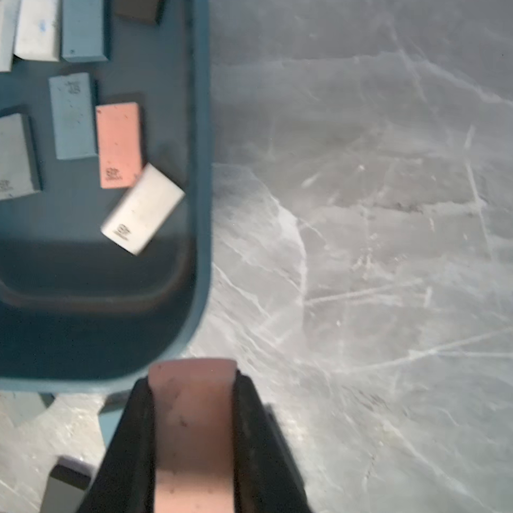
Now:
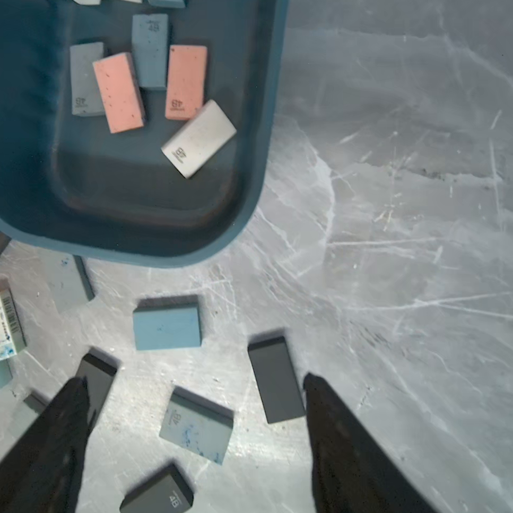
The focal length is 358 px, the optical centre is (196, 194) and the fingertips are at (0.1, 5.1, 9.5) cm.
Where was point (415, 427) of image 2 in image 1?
[431, 494]
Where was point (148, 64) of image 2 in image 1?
[74, 131]
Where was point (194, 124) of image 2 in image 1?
[135, 194]
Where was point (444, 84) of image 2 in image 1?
[407, 104]
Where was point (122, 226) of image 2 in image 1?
[73, 319]
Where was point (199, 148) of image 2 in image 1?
[144, 220]
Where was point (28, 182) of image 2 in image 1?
out of view
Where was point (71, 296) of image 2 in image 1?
[26, 406]
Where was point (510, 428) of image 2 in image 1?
out of view
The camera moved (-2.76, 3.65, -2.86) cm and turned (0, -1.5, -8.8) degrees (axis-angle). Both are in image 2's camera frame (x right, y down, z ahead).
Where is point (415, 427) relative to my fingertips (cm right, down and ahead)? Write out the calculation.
Same point in image 1: (431, 494)
Lens distortion: small
Without the rotation = (431, 494) rotated by (0, 1.5, 8.8) degrees = (395, 532)
Disparity in y = 532 - 427 = 105 px
Pixels from centre = 532 - 194 = 338 px
Depth = (focal length * move down - pixels from centre * move ahead) / disparity = (358 * 3.65 - 338 * (-2.86)) / 105 = (1306.7 - (-966.68)) / 105 = 2273.38 / 105 = 21.7 cm
Right of the camera ≈ 13.4 cm
Down from the camera ≈ 13.3 cm
Offset = (right, down, depth) - fingertips = (13.4, 13.3, 21.7) - (0.1, 5.1, 9.5) = (13.3, 8.2, 12.2) cm
Between the fingers? no
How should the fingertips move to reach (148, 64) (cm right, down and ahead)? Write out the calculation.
Same point in image 1: (74, 131)
Lens distortion: small
Without the rotation = (74, 131) rotated by (0, 1.5, 8.8) degrees = (95, 114)
Disparity in x = 95 - 148 = -53 px
Pixels from centre = 95 - 196 = -101 px
Depth = (focal length * move right - pixels from centre * move ahead) / disparity = (358 * (-2.76) - (-101) * (-2.86)) / (-53) = (-988.08 - 288.86) / (-53) = -1276.94 / (-53) = 24.1 cm
Right of the camera ≈ -3.2 cm
Down from the camera ≈ -8.2 cm
Offset = (right, down, depth) - fingertips = (-3.2, -8.2, 24.1) - (0.1, 5.1, 9.5) = (-3.3, -13.3, 14.6) cm
Between the fingers? no
